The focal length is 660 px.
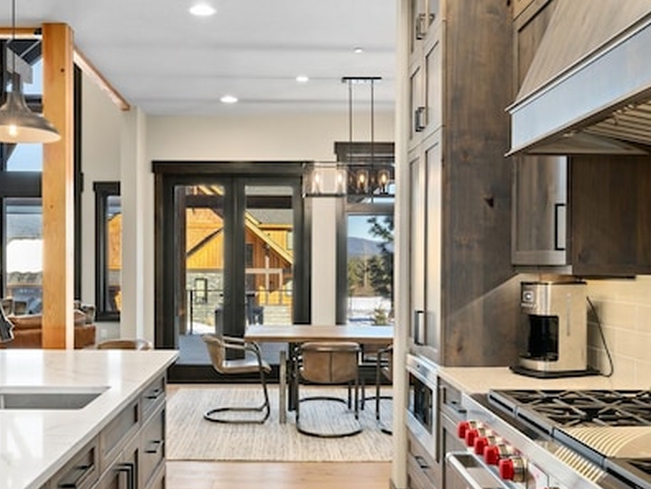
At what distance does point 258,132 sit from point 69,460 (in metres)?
6.39

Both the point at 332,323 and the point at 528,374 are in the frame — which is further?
the point at 332,323

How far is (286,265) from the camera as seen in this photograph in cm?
774

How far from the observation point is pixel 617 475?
4.39 feet

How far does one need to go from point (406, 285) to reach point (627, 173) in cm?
146

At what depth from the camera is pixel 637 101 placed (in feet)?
4.90

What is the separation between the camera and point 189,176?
769 centimetres

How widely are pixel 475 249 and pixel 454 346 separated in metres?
0.44

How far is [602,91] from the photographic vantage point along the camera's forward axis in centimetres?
156

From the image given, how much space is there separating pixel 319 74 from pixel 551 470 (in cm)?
499

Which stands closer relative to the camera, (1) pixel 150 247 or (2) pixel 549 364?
(2) pixel 549 364

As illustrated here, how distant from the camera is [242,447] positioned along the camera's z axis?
4812mm

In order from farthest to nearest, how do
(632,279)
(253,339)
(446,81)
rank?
(253,339)
(446,81)
(632,279)

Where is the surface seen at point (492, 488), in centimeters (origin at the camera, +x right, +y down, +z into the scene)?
(50, 73, 195)

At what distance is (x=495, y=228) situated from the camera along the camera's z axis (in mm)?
2940

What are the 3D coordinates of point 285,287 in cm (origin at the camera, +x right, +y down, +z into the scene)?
(-48, 51, 775)

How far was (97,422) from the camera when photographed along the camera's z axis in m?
1.80

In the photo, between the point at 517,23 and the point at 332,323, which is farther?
the point at 332,323

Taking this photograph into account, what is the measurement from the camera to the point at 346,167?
19.3ft

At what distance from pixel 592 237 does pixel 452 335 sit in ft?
2.54

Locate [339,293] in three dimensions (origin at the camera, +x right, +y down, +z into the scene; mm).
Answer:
(156, 578, 7599)

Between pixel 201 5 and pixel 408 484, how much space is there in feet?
10.8

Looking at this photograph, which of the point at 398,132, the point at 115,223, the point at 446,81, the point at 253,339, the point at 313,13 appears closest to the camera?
the point at 446,81
